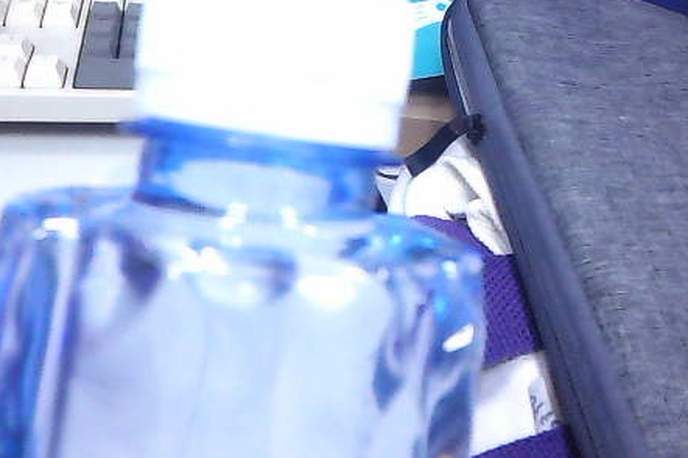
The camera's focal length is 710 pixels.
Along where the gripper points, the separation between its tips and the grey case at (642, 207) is 0.11 m.
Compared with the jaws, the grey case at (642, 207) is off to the right.
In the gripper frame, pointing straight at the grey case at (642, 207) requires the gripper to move down.
